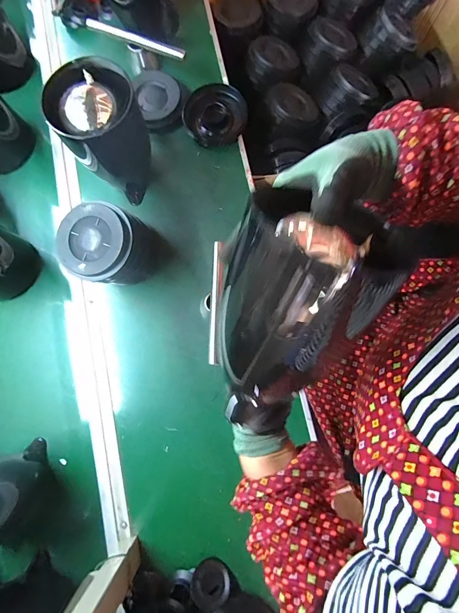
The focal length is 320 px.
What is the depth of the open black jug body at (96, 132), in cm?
52.6
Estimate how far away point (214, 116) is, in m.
0.602
